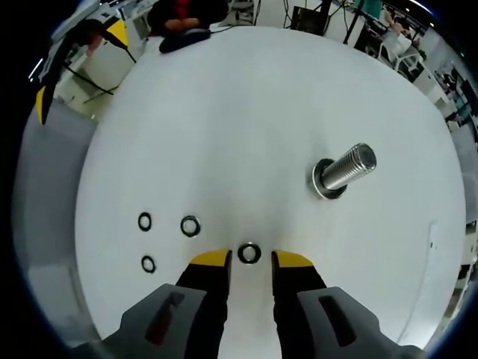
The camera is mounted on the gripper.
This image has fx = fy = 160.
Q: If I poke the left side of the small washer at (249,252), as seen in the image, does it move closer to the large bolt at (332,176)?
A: yes
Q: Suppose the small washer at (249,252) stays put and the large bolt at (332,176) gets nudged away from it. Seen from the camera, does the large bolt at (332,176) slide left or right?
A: right
